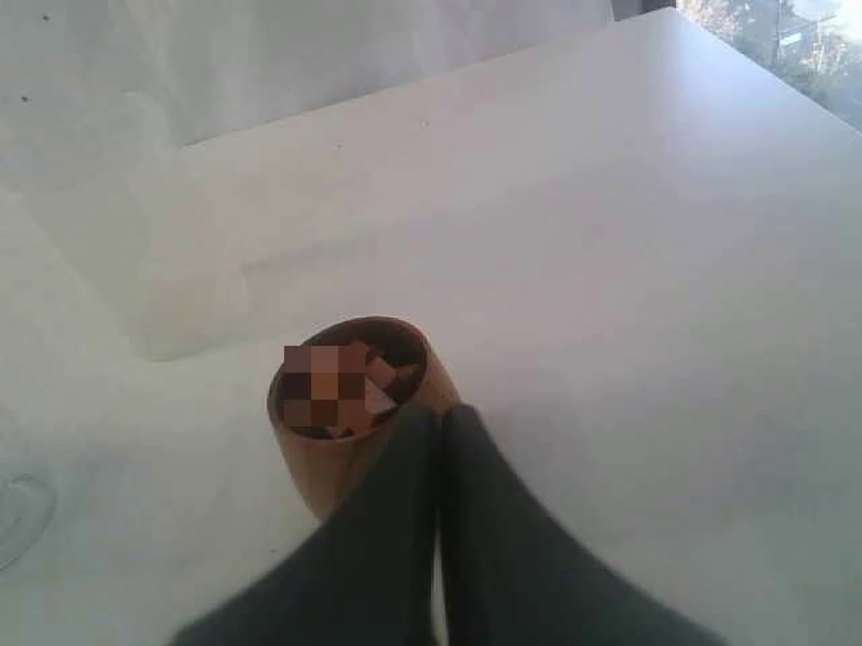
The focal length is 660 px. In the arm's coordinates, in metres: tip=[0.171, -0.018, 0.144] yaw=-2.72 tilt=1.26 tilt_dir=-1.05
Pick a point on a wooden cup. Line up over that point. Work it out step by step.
Wooden cup: at (321, 474)
Where the gripper would land: below the image
Offset right in the image ~ -0.066 m
Offset up in the image ~ 0.072 m
Image right, in the arm's axes = (cos(yaw), sin(yaw)) = (cos(-2.72), sin(-2.72)) = (-0.912, -0.409)
Image up, in the arm's axes = (-sin(yaw), cos(yaw)) = (0.409, -0.912)
Move = offset right * image right + offset up * image up = -0.066 * (-0.912, -0.409) + 0.072 * (0.409, -0.912) = (0.090, -0.039) m
Goal = tip + move = (0.171, -0.018) + (0.090, -0.039) = (0.261, -0.057) m
Distance to move = sqrt(0.090**2 + (-0.039)**2) = 0.098 m
Lined up before the move (within 0.02 m)? 0.098 >= 0.02, so no
